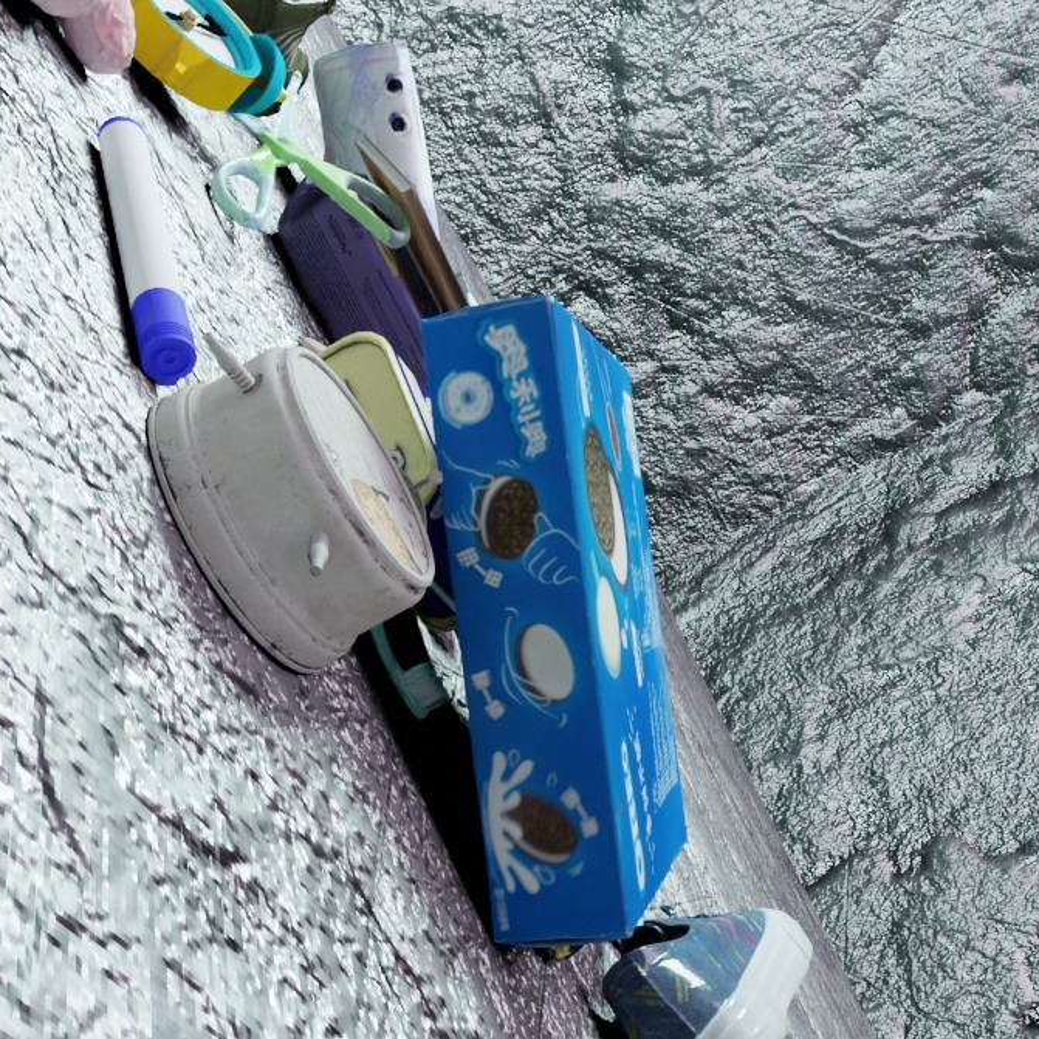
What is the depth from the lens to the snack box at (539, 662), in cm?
60.4
